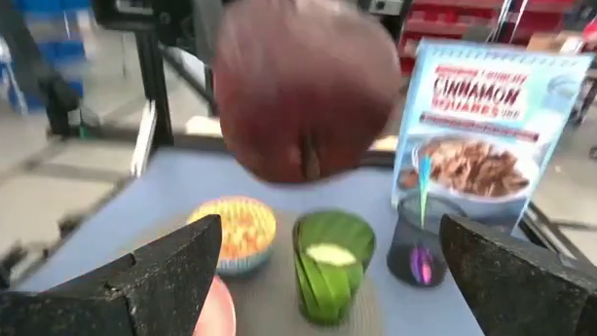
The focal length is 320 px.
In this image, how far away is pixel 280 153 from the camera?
93mm

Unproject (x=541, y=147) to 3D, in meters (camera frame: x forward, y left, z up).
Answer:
(0.441, -0.345, 0.029)

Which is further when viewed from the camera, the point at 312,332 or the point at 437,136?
the point at 437,136

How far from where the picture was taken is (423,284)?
16.08 inches

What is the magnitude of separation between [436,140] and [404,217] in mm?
170

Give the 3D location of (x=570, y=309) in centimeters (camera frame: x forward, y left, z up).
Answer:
(6.0, -5.3, -2.7)

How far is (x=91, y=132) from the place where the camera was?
0.749 m

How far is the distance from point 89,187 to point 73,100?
164.9cm

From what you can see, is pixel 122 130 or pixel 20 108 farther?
pixel 20 108

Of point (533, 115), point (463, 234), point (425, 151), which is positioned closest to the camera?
point (463, 234)

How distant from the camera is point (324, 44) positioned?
3.20 inches

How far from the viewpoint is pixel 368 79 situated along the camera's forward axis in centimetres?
8.4

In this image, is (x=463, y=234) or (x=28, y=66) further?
(x=28, y=66)

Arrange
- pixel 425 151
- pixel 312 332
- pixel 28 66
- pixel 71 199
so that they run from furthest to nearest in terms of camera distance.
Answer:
pixel 71 199 → pixel 28 66 → pixel 425 151 → pixel 312 332

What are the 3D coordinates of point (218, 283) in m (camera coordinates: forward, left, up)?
(0.359, 0.092, -0.134)

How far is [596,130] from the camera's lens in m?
3.384

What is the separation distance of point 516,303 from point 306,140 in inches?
2.60

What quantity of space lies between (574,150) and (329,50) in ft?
13.173

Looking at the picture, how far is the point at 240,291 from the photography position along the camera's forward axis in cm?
38.7

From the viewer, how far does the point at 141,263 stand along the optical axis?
0.068m

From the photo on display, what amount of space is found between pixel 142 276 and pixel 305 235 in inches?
11.65

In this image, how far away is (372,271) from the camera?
0.435m

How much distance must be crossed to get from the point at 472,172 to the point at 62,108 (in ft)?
2.758
